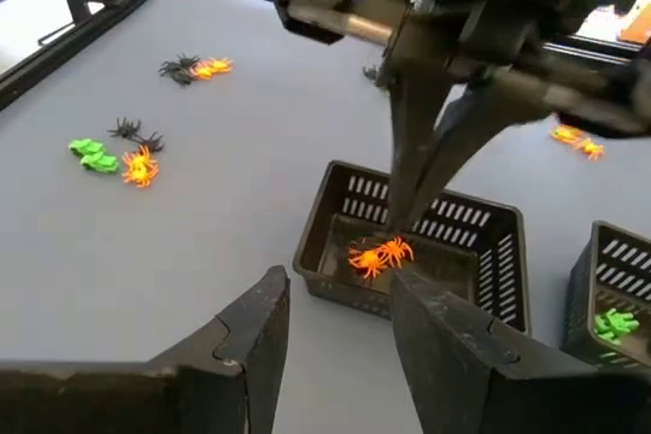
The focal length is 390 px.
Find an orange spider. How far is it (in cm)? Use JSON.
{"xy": [368, 259], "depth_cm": 31.8}
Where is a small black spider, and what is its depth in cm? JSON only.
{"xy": [127, 128], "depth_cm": 40.5}
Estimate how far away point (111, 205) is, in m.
0.34
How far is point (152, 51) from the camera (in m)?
0.50
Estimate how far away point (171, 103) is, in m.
0.44
